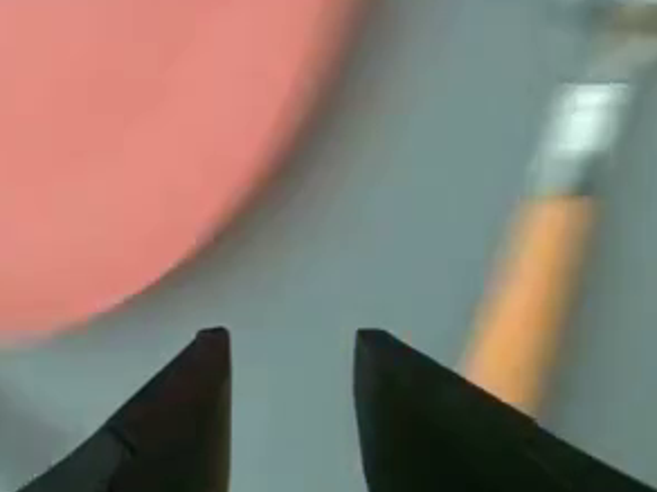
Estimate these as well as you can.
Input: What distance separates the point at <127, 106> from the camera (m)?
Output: about 0.18 m
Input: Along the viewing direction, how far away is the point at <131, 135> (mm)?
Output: about 177 mm
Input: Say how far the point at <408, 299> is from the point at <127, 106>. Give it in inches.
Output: about 3 in
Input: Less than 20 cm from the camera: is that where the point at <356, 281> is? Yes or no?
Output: yes
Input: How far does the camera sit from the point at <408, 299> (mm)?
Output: about 168 mm
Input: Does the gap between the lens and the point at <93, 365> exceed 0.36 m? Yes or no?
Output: no
